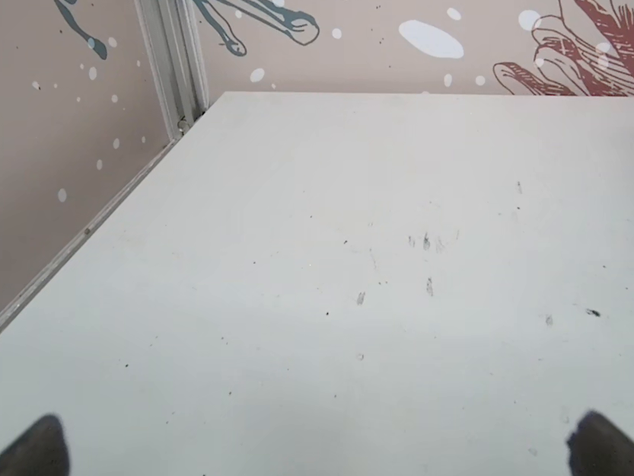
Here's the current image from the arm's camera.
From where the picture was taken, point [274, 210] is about 37 centimetres away.
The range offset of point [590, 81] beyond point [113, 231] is 9 centimetres.
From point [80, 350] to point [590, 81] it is 47 centimetres.
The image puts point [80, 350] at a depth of 30 centimetres.
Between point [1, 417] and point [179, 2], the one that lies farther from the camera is point [179, 2].
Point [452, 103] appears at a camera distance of 47 centimetres.
